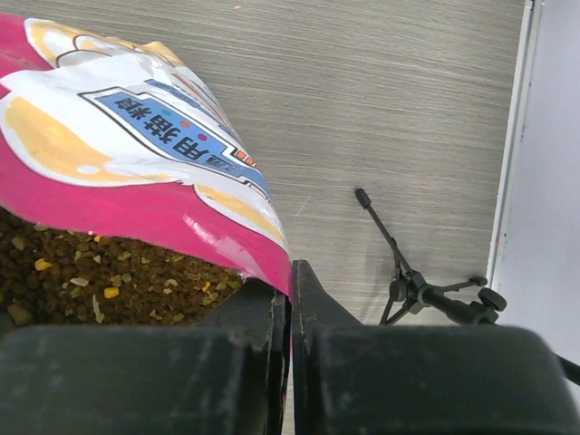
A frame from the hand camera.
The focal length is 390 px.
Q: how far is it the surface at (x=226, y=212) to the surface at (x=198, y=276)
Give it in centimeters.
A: I'd say 32.0cm.
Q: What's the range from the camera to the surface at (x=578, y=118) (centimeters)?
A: Approximately 43.1cm.
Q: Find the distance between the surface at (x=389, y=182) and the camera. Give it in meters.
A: That's 0.444m.
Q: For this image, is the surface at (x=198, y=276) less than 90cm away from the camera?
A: Yes.
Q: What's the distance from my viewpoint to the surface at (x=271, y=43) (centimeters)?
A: I'd say 40.9cm.
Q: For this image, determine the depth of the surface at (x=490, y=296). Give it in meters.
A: 0.305m, roughly.
